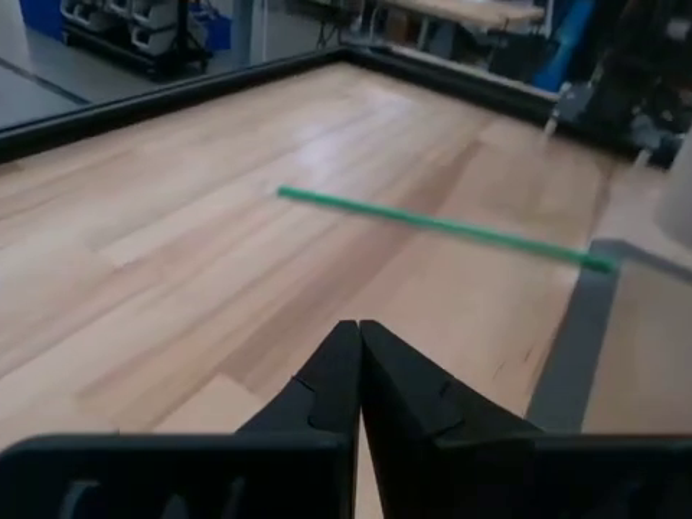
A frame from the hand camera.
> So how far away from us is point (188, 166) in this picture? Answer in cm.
37.8
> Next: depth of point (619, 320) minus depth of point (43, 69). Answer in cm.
-242.1
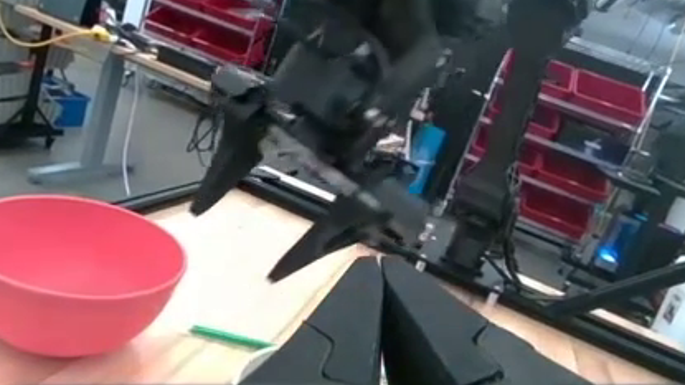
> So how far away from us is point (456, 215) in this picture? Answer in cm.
75.3
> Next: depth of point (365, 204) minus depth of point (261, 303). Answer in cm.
-19.1
